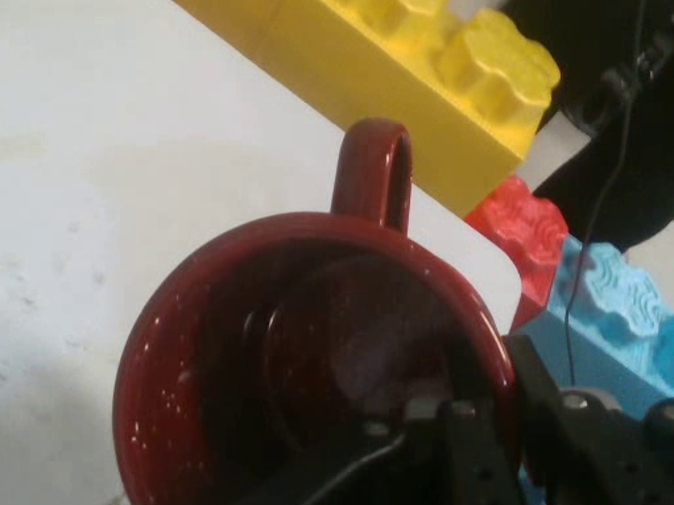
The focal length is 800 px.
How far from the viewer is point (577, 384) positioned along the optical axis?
108.7 centimetres

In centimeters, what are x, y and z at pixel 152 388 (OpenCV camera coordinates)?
(-4.3, 3.1, 18.6)

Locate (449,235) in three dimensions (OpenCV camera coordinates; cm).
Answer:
(8.0, -1.2, 56.5)

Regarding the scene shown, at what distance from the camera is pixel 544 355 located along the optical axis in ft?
3.504

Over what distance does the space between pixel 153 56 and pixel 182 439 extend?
0.372 meters

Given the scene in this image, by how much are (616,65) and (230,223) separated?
24.53 inches

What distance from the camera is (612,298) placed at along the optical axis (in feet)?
3.410

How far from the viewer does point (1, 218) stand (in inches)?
15.96

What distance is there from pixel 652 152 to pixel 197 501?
0.907m

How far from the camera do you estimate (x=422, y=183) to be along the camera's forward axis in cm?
90.6

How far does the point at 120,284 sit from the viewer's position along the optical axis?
1.368ft

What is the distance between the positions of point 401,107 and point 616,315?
0.417m

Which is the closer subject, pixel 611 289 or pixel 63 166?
pixel 63 166

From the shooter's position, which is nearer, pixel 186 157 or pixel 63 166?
pixel 63 166

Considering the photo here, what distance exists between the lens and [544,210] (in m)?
1.043

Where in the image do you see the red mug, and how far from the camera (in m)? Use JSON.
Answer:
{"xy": [253, 383], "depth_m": 0.225}

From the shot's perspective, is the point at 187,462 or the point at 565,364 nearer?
the point at 187,462

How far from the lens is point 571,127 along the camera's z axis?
2173 millimetres
